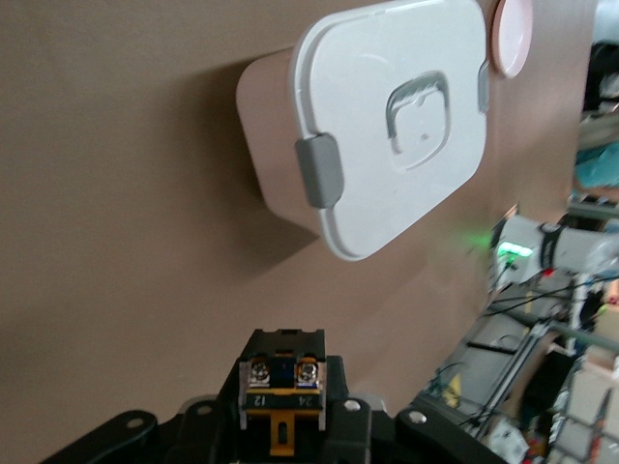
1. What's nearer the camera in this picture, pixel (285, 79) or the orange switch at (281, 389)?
The orange switch at (281, 389)
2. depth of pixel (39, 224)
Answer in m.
0.322 m
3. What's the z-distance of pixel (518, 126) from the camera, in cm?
97.9 cm
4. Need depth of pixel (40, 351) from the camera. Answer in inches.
13.5 in
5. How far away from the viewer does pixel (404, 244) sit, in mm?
728 mm
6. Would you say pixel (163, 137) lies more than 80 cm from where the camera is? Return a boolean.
False
